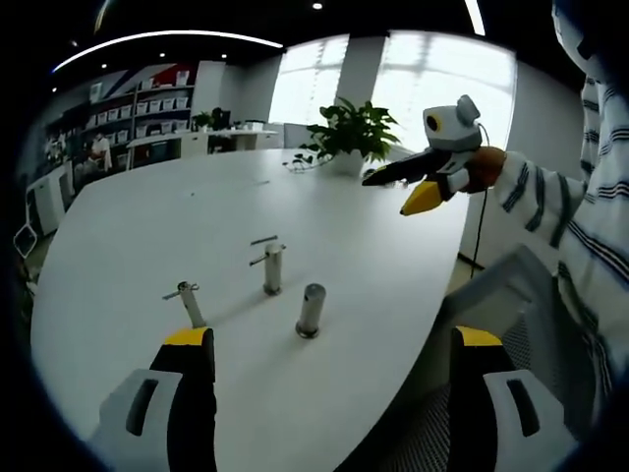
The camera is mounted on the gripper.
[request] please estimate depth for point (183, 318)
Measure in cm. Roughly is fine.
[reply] 19 cm
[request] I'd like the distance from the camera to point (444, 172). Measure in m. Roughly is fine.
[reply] 0.19 m
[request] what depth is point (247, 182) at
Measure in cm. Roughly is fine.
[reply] 60 cm
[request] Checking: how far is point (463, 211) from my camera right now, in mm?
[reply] 879 mm
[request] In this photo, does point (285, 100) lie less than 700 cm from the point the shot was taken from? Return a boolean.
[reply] true
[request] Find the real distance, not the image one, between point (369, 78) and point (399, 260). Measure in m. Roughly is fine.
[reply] 2.88 m
